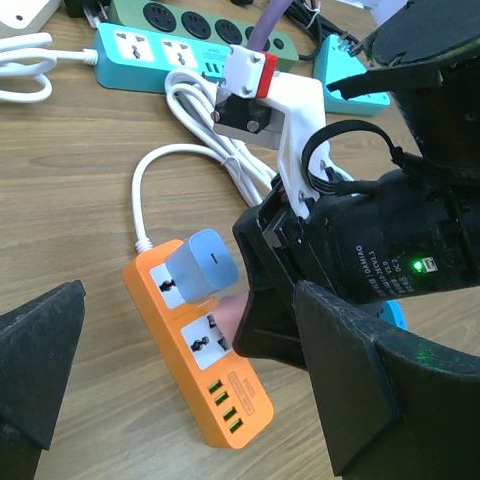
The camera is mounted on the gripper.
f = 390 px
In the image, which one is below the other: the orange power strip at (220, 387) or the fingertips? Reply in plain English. The orange power strip at (220, 387) appears below the fingertips in the image.
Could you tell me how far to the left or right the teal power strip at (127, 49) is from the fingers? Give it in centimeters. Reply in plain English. The lateral move that lines the hand up with the teal power strip at (127, 49) is 6.5 centimeters left.
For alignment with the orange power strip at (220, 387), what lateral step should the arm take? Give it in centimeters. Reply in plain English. Taken left-right from the claw, the orange power strip at (220, 387) is located 1.7 centimeters right.
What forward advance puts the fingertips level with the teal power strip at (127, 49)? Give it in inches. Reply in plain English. Along the gripper's pointing direction, the teal power strip at (127, 49) lies ahead of the fingertips by 11.2 inches.
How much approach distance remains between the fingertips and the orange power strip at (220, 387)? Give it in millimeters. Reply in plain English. The forward offset of the orange power strip at (220, 387) from the gripper's fingertips along the tool axis is 17 millimeters.
